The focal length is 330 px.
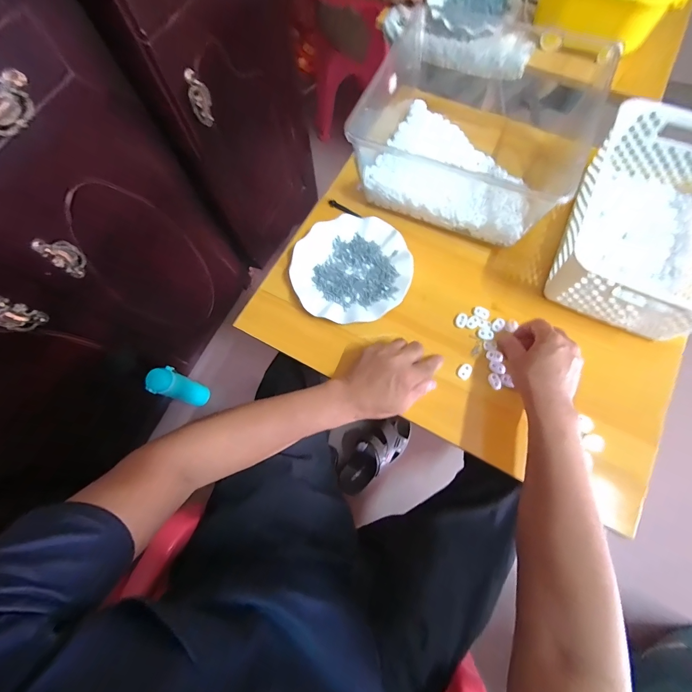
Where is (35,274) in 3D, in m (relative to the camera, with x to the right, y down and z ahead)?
(-0.466, -0.107, 0.502)

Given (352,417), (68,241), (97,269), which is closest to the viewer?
(352,417)

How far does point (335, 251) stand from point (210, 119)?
0.357 metres

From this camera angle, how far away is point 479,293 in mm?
518

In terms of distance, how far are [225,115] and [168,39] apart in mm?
190

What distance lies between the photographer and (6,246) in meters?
0.458

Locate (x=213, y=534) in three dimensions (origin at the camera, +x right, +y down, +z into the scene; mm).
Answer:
(-172, 246, 435)

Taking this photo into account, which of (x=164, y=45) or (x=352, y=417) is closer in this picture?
(x=352, y=417)

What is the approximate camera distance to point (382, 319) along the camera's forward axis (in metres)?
0.515

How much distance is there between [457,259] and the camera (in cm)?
53.9

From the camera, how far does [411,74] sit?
2.028 feet

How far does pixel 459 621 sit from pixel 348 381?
0.347 meters

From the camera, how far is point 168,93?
0.541 meters

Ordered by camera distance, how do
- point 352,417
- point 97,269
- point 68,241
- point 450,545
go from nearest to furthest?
point 352,417, point 450,545, point 68,241, point 97,269

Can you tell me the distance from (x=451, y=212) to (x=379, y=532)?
522 mm

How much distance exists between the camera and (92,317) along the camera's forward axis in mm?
669

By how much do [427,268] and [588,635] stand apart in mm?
447

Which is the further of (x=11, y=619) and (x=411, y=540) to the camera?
(x=411, y=540)

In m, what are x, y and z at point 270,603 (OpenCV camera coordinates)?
(-0.076, 0.260, 0.337)

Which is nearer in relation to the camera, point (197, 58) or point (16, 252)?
point (16, 252)

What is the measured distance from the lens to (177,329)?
89.0 cm

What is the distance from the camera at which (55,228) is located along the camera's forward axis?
504 mm

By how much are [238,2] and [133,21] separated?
234 millimetres
